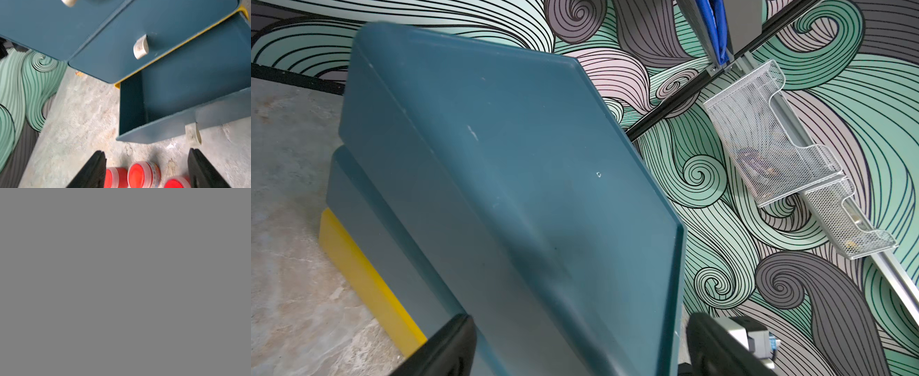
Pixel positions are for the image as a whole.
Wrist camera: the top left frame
**How long is a straight line from the fingertips to the cans at <141, 176>? Roughly is fine.**
11 cm

